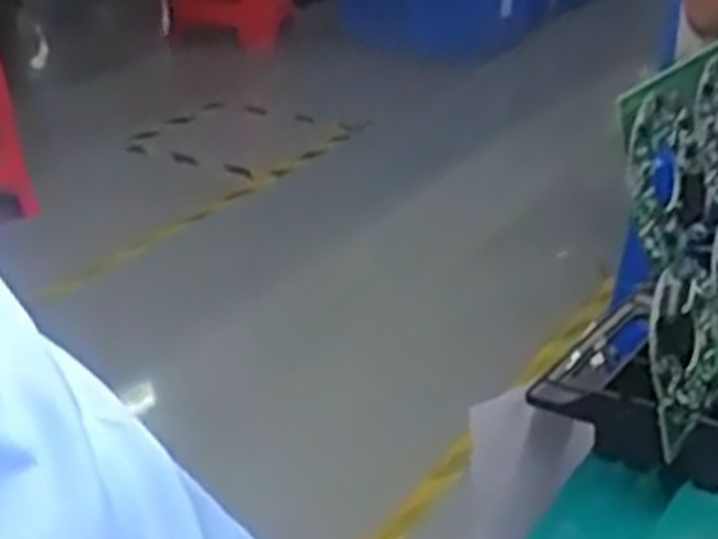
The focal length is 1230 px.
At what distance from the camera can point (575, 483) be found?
0.542m

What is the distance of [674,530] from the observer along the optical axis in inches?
19.24

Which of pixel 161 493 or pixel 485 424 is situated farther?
pixel 485 424

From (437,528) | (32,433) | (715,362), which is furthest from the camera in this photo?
(437,528)

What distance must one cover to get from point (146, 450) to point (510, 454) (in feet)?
0.856

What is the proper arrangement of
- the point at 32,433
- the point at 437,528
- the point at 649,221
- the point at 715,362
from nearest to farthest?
the point at 32,433 < the point at 649,221 < the point at 715,362 < the point at 437,528

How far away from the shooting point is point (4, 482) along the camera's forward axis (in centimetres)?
30.0

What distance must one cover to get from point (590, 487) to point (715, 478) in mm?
55

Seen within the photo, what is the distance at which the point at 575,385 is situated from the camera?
1.830 ft

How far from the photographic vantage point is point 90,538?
0.306 metres

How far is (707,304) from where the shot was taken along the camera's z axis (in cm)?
50.6

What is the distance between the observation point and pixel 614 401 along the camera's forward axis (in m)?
0.522

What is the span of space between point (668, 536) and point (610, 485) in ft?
0.155

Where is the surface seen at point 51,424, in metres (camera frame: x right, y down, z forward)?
(-0.077, 0.039, 0.314)

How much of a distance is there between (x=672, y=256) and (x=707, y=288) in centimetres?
4.1

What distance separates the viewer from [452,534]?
1.639 metres

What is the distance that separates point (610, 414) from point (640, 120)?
0.136m

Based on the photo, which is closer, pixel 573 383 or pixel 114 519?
pixel 114 519

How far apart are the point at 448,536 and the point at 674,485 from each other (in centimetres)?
116.7

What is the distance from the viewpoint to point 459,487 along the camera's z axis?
5.409 ft

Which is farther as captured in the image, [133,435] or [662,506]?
[662,506]

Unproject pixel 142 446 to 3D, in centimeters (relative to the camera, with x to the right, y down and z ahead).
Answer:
(-5.8, 4.8, 33.6)

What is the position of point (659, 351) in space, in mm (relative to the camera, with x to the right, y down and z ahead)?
(117, 32, 472)
